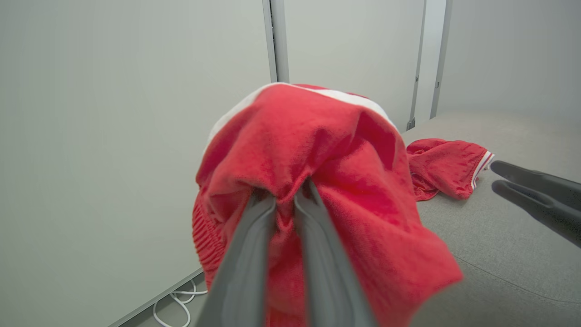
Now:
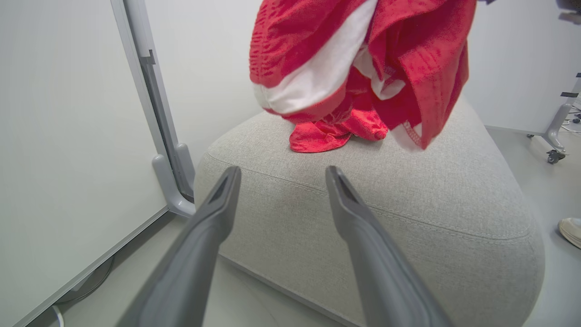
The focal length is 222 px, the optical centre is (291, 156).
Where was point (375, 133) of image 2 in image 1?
[459, 194]
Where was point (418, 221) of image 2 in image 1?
[482, 270]
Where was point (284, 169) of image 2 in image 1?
hidden
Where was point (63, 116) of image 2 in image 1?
hidden
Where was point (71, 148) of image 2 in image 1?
hidden
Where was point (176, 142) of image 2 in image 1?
hidden
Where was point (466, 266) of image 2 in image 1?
[517, 312]
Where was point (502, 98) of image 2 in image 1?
out of view
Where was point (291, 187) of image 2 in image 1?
hidden
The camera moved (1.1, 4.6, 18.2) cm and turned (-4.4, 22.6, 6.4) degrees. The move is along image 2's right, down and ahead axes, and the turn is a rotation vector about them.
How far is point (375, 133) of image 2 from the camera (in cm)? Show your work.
Same point in image 1: (459, 194)
Lens distortion: small
Corrected for the turn = (459, 194) rotated by (4.4, -22.6, -6.4) degrees = (350, 160)
Shift in y = 160 - 133 = 27 px
Pixels from centre = 160 - 156 = 4 px
Depth = (focal length * move down - pixels from centre * move ahead) / shift = (222 * 4.6 - 4 * 18.2) / 27 = (1021.2 - 72.8) / 27 = 948.4 / 27 = 35.1 cm
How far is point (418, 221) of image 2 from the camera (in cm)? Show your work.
Same point in image 1: (482, 270)
Lens distortion: too large to triangulate
Depth by eye: about 26.3 cm
